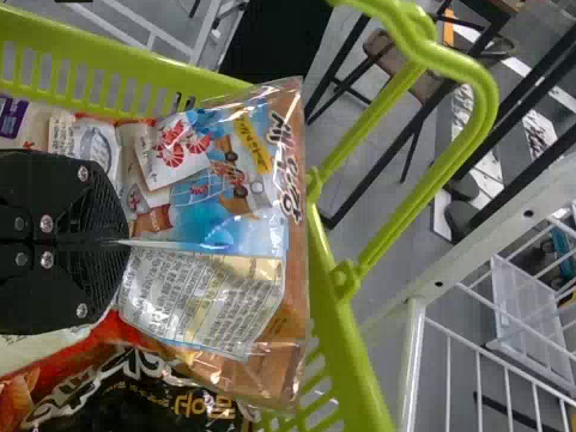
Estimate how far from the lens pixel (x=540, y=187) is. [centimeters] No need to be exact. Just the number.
26
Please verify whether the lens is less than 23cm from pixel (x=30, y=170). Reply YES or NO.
YES
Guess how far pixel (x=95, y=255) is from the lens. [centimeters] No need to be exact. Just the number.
15
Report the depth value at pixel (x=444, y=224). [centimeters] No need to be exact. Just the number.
230
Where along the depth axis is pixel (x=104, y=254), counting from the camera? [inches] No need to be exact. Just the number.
6
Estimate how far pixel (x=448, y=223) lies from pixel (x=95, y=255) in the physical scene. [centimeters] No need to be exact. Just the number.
232
